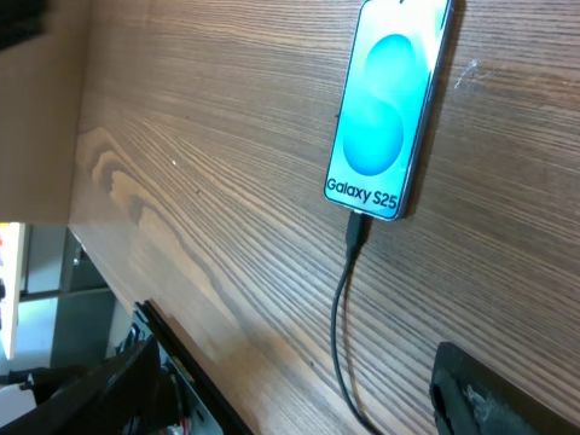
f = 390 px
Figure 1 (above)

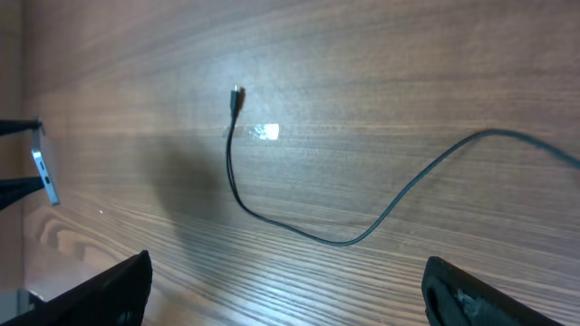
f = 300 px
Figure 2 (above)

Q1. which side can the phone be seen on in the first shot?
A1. right

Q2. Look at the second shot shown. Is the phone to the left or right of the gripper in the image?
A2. left

